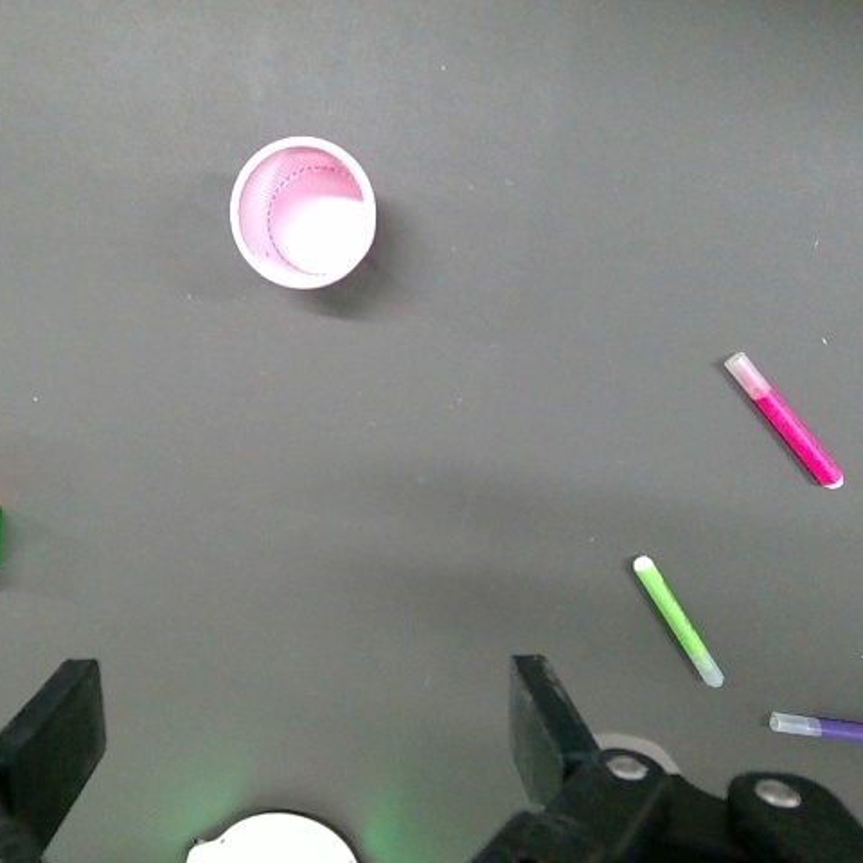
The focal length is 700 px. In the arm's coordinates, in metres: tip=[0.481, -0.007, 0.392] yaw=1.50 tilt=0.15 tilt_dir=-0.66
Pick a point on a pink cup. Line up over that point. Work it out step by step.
Pink cup: pixel (304, 213)
Spot straight below the gripper: (382, 409)
Gap right in the picture ≈ -0.057 m
Gap up in the picture ≈ 0.149 m
Picture right, in the arm's axes = (cos(yaw), sin(yaw)) = (cos(1.50), sin(1.50)) = (0.071, 0.997)
Picture up, in the arm's axes = (-sin(yaw), cos(yaw)) = (-0.997, 0.071)
Move = gap right · picture right + gap up · picture up = -0.057 · (0.071, 0.997) + 0.149 · (-0.997, 0.071) = (-0.153, -0.046) m
Target = tip + move = (0.481, -0.007) + (-0.153, -0.046) = (0.328, -0.053) m
Length of the move = √((-0.153)² + (-0.046)²) = 0.160 m
Lined up to begin with (within 0.02 m)? 0.160 ≥ 0.02, so no
